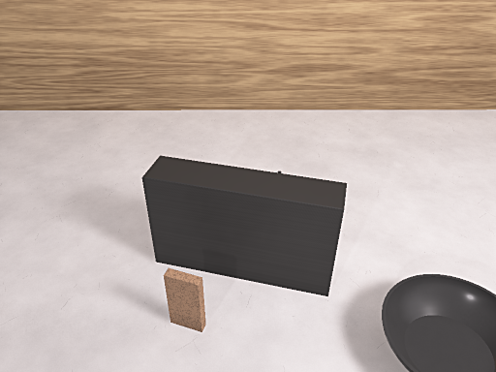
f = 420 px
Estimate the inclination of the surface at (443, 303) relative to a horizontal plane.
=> 45°.
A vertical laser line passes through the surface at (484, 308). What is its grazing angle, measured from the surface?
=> 37°.
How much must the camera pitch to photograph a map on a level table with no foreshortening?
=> 54°.
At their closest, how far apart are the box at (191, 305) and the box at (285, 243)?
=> 6.4 centimetres.
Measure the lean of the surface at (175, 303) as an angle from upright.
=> 0°.
